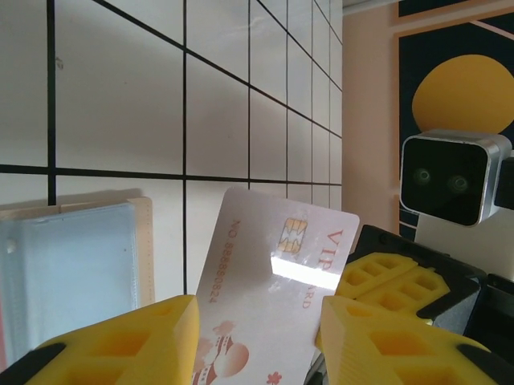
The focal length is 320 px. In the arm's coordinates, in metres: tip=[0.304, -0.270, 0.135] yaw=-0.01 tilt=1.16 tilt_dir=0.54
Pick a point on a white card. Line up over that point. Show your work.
White card: at (277, 256)
Spot straight below the gripper: (221, 303)
Error right in the image ≈ 0.010 m
Error up in the image ≈ 0.014 m
Image right, in the arm's axes = (cos(yaw), sin(yaw)) = (cos(-0.01), sin(-0.01)) = (1.000, -0.010)
Image up, in the arm's axes = (-sin(yaw), cos(yaw)) = (0.010, 1.000)
Move = error right × image right + error up × image up = 0.010 × (1.000, -0.010) + 0.014 × (0.010, 1.000) = (0.010, 0.014) m
Goal = tip + move = (0.304, -0.270) + (0.010, 0.014) = (0.314, -0.256) m
Length of the move = √(0.010² + 0.014²) = 0.017 m
Already lined up (within 0.02 m)? 0.017 < 0.02, so yes
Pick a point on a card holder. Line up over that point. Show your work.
Card holder: at (68, 265)
Spot straight below the gripper: (221, 303)
Error right in the image ≈ 0.013 m (measured in the arm's xy plane; from this camera angle, the point appears left of the landing spot)
Error up in the image ≈ 0.001 m
Image right, in the arm's axes = (cos(yaw), sin(yaw)) = (cos(-0.01), sin(-0.01)) = (1.000, -0.010)
Image up, in the arm's axes = (-sin(yaw), cos(yaw)) = (0.010, 1.000)
Move = error right × image right + error up × image up = 0.013 × (1.000, -0.010) + 0.001 × (0.010, 1.000) = (0.013, 0.001) m
Goal = tip + move = (0.304, -0.270) + (0.013, 0.001) = (0.317, -0.269) m
Length of the move = √(0.013² + 0.001²) = 0.013 m
Already lined up (within 0.02 m)? 0.013 < 0.02, so yes
